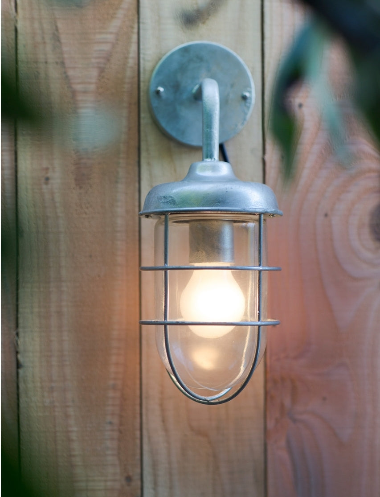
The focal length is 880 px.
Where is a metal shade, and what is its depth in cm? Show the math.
Pixel: (211, 193)
Endpoints: (147, 194), (273, 193)
Size in pixels = √((273 − 147)² + (194 − 193)²) = 126 px
True size ≈ 11.4 cm
Distance from the camera = focal length × true size / size in pixels = 880 × 11.4 / 126 = 79.6 cm
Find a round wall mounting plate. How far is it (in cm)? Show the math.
Pixel: (188, 80)
Endpoints: (150, 103), (251, 78)
Size in pixels = √((251 − 150)² + (103 − 78)²) = 104 px
True size ≈ 11.2 cm
Distance from the camera = focal length × true size / size in pixels = 880 × 11.2 / 104 = 94.8 cm
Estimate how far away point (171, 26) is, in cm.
96.2
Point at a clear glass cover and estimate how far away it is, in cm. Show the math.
Pixel: (210, 298)
Endpoints: (208, 213), (211, 393)
Size in pixels = √((211 − 208)² + (393 − 213)²) = 180 px
True size ≈ 16.8 cm
Distance from the camera = focal length × true size / size in pixels = 880 × 16.8 / 180 = 82.1 cm
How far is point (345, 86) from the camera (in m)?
0.978
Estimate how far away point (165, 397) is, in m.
0.955
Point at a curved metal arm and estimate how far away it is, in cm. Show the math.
Pixel: (210, 117)
Endpoints: (207, 77), (211, 160)
Size in pixels = √((211 − 207)² + (160 − 77)²) = 83 px
True size ≈ 7.9 cm
Distance from the camera = focal length × true size / size in pixels = 880 × 7.9 / 83 = 83.8 cm
